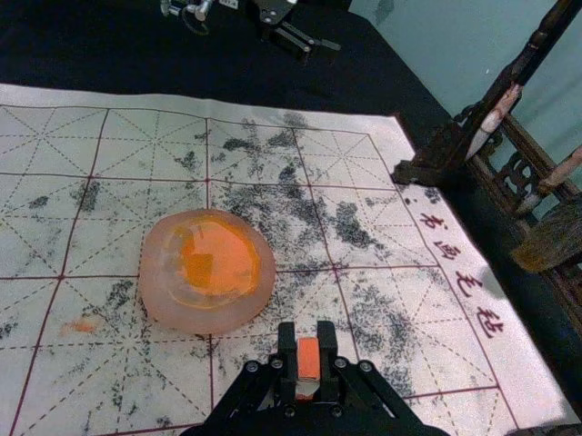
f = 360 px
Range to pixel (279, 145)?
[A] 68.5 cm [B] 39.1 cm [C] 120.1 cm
[B] 39.1 cm
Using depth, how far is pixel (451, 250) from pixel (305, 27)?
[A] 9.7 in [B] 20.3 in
[B] 20.3 in
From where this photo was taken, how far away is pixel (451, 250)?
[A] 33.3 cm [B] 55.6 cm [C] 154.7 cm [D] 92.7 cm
[A] 33.3 cm
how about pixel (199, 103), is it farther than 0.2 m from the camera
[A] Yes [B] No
[A] Yes
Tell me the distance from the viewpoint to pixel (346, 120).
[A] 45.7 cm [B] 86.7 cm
[A] 45.7 cm
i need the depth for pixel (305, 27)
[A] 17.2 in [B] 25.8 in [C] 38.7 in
[B] 25.8 in
